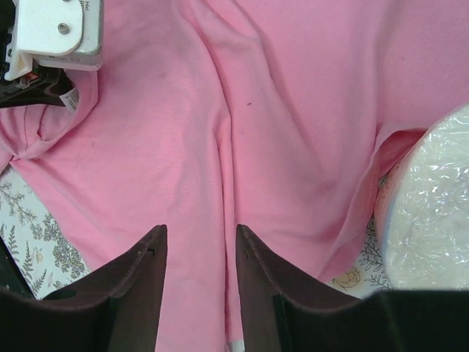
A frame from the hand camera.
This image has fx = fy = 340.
- Work out how far the plastic-wrapped white roll seen at (426, 204) is from the camera's viewpoint. Report lengths in centimetres.
- 13.1 cm.
- Would lining up on the plastic-wrapped white roll seen at (426, 204) mean heading right? Yes or no?
- Yes.
- What lateral offset do the fingertips have to make up to be aligned with the small white label seen at (71, 99) in centimetres?
- 12.5 cm left.
